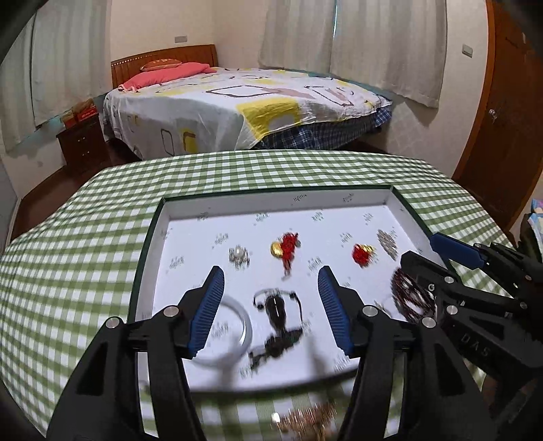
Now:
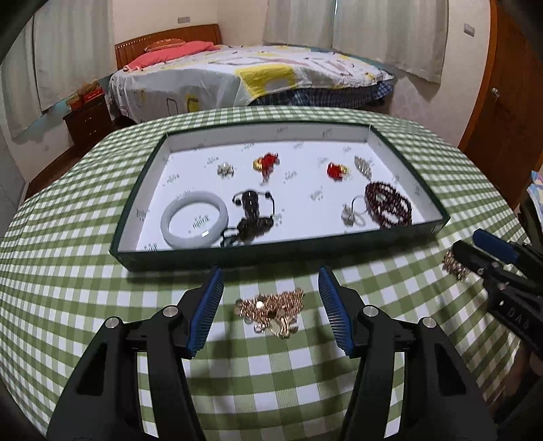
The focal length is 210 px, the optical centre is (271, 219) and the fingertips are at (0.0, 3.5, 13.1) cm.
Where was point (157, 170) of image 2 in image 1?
[156, 249]
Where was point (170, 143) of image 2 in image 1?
[168, 210]
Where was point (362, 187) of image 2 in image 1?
[389, 271]
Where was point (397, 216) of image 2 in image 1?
[423, 306]
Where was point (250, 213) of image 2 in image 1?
[278, 327]
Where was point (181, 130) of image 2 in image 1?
[181, 195]
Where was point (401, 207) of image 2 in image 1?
[426, 294]
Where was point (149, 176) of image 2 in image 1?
[149, 261]
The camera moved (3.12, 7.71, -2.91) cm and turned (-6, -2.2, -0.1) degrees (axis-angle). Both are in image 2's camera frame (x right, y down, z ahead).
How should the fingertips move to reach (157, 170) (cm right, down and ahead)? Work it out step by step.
Match in image 1: (156, 249)
Lens distortion: too large to triangulate
Estimated depth ≈ 24.0 cm
Right of the camera ≈ -15.0 cm
Down from the camera ≈ -6.4 cm
From the fingertips = (right, down, depth) − fingertips = (-15.0, -6.4, 24.0) − (0.0, 3.5, 13.1) = (-15.0, -9.9, 10.9) cm
Between the fingers? no
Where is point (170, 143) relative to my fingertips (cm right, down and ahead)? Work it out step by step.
Match in image 1: (168, 210)
Lens distortion: too large to triangulate
Estimated depth ≈ 27.7 cm
Right of the camera ≈ -15.4 cm
Down from the camera ≈ -11.4 cm
From the fingertips = (right, down, depth) − fingertips = (-15.4, -11.4, 27.7) − (0.0, 3.5, 13.1) = (-15.4, -14.9, 14.6) cm
Between the fingers? no
